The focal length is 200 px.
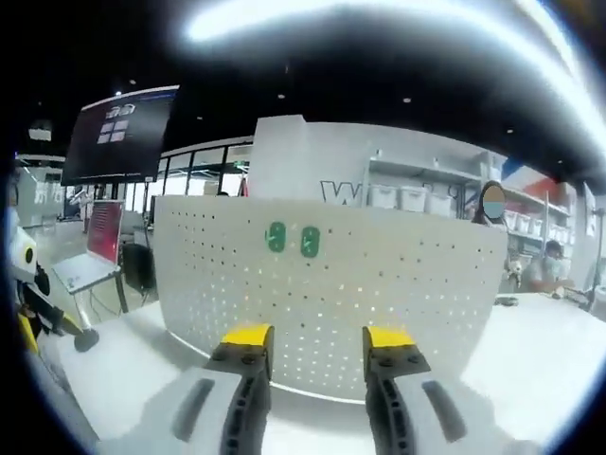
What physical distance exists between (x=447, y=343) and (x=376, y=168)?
7.504 feet

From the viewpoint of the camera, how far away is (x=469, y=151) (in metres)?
2.23

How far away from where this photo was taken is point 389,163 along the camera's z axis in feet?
6.68

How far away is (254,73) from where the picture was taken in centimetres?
177.8

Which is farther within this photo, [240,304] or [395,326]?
[240,304]

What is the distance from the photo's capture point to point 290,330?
29.9cm

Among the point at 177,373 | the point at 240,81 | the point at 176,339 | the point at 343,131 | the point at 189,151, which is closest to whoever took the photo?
the point at 177,373

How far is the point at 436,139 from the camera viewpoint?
92.81 inches

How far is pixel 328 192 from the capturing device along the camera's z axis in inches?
107.41

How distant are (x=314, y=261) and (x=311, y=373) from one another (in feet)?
0.70

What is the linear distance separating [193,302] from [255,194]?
8.559 ft

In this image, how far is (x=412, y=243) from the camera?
0.819 feet

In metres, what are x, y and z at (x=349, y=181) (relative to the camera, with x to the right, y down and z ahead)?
(0.473, -0.697, 2.657)

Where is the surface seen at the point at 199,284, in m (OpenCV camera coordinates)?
(-0.228, 0.103, 0.338)

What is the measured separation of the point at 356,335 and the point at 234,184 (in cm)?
395.3

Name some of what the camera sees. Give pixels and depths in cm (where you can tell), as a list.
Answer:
- plate [379,303]: 26.5 cm
- red display [104,230]
- dark wall screen [118,133]

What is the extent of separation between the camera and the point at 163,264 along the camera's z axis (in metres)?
0.37

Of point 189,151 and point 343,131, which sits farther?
point 189,151
